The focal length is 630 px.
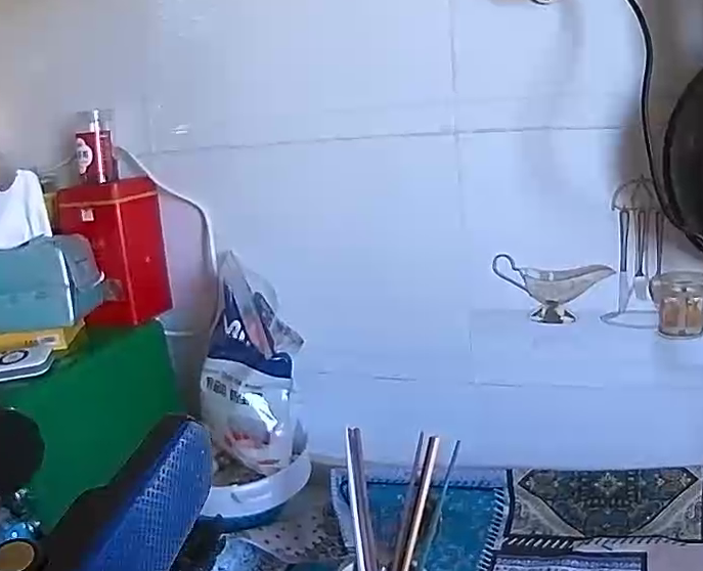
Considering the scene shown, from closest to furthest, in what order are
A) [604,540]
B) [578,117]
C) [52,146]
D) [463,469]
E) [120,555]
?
[120,555] → [578,117] → [604,540] → [463,469] → [52,146]

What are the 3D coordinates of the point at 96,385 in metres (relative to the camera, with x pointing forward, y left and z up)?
(0.719, 0.313, -0.122)

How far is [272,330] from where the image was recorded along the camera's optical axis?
2.269ft

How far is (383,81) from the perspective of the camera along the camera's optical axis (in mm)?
670

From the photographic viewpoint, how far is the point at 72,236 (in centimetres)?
76.2

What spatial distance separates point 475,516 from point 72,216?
0.65 m

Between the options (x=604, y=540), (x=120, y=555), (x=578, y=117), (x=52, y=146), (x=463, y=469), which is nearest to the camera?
(x=120, y=555)

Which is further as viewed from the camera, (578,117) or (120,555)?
(578,117)

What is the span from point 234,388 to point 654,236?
49.5 centimetres

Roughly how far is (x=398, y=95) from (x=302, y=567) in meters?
0.55

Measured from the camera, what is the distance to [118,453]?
74.5 cm

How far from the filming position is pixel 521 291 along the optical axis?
0.68 meters

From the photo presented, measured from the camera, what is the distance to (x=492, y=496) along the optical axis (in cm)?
74.3

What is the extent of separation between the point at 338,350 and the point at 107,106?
47.5 cm

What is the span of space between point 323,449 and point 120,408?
27.9cm

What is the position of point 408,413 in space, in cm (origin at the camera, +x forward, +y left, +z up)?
(77.8, -6.9, -16.0)

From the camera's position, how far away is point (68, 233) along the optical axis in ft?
2.65

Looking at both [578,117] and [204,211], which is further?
[204,211]

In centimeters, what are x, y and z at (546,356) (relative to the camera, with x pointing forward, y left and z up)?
(68.5, -21.8, -8.2)

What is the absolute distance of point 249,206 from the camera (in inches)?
30.88

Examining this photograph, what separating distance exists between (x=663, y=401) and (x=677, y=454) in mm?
76

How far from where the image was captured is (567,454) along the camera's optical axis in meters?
0.71

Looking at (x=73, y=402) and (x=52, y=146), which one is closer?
(x=73, y=402)
